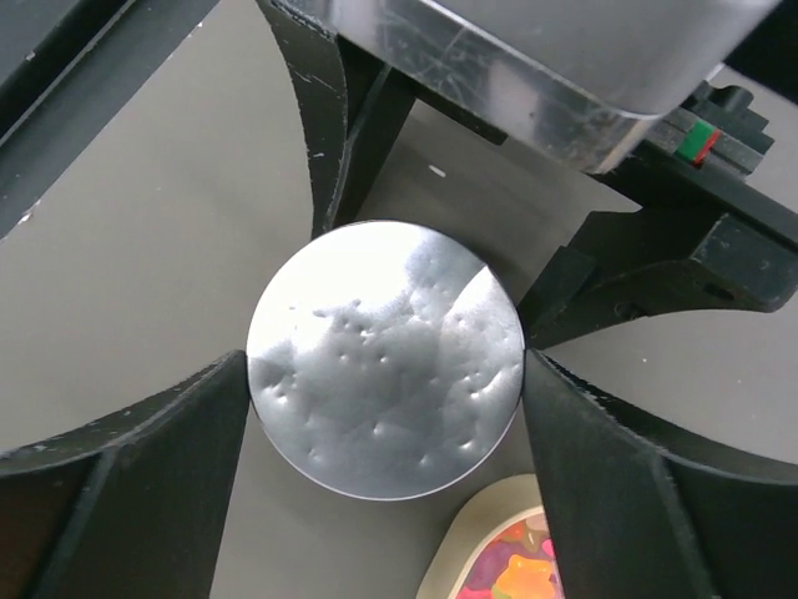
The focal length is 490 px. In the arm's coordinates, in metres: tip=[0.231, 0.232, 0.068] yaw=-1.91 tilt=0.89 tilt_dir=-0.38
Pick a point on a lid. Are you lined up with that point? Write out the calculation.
Lid: pixel (384, 360)
Going straight down, the gripper lands at: (386, 370)
Offset right in the picture ≈ 0.000 m
Offset up in the picture ≈ 0.004 m
Picture right, in the arm's axes = (cos(yaw), sin(yaw)) = (cos(-1.91), sin(-1.91)) = (-0.333, -0.943)
Picture up, in the arm's axes = (-sin(yaw), cos(yaw)) = (0.943, -0.333)
Move = offset right × picture right + offset up × picture up = 0.000 × (-0.333, -0.943) + 0.004 × (0.943, -0.333) = (0.004, -0.001) m
Goal = tip + move = (0.231, 0.232) + (0.004, -0.001) = (0.235, 0.231) m
Length of the move = √(0.004² + (-0.001)²) = 0.004 m
Lined up (within 0.02 m)? 0.004 < 0.02, so yes
